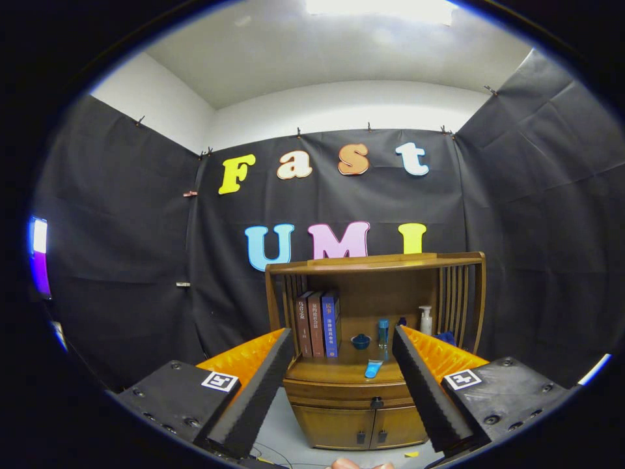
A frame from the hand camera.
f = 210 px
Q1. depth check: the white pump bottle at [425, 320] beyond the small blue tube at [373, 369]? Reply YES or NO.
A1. YES

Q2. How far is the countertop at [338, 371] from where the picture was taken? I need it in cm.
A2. About 52.4 cm.

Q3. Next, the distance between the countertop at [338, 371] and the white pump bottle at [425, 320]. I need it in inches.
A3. Close to 14.7 in.

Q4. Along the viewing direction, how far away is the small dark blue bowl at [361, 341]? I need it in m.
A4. It's about 0.671 m away.

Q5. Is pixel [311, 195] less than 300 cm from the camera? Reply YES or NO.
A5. YES

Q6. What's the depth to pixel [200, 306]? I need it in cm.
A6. 121.1 cm.

